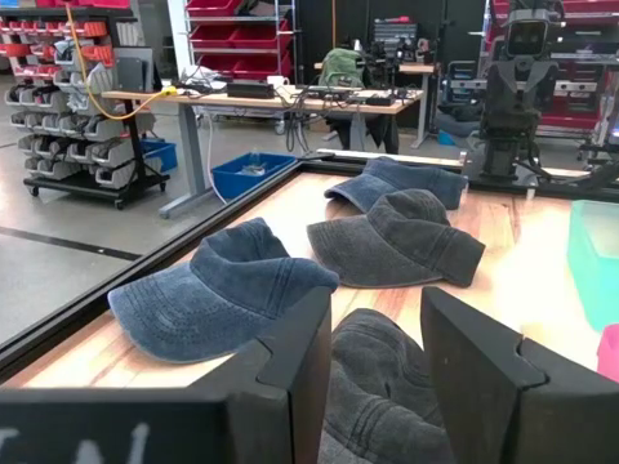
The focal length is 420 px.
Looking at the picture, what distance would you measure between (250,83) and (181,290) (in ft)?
7.513

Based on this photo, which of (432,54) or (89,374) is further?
(432,54)

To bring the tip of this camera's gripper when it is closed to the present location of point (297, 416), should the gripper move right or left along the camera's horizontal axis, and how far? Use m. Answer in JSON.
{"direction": "left", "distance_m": 0.020}

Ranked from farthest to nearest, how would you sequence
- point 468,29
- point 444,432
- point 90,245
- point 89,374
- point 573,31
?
point 468,29
point 573,31
point 90,245
point 89,374
point 444,432

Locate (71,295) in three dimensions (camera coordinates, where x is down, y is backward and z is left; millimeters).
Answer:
(312, -2105, 1153)

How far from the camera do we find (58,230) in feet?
9.336

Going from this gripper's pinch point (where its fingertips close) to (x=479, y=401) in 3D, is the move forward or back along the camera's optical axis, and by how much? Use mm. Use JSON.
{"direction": "back", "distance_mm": 39}

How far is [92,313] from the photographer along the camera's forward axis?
0.414m

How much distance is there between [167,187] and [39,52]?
1.220m

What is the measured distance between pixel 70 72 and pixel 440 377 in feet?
11.069

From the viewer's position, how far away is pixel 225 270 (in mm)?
388

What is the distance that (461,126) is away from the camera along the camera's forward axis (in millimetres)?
3262

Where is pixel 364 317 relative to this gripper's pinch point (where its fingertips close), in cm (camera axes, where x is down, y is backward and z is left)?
(4.7, -21.5, -2.5)

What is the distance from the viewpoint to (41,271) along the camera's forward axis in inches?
92.52

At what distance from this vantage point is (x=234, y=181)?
124.05 inches

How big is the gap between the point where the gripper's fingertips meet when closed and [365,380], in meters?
0.185

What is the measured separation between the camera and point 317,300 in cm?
9.6

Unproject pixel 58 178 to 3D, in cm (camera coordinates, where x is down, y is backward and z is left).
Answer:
(-40.9, -332.9, 191.5)

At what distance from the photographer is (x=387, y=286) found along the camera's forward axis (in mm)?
449

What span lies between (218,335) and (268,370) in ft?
1.037

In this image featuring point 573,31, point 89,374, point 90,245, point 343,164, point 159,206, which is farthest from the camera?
point 573,31

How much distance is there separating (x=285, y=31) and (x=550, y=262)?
499.8 cm

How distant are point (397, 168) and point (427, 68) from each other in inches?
145.00

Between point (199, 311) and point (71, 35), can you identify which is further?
point (71, 35)

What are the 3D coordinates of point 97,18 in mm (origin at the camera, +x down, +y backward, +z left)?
(-1362, -2758, 1347)

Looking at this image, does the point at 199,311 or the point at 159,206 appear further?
the point at 159,206

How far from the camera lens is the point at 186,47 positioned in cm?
516.9
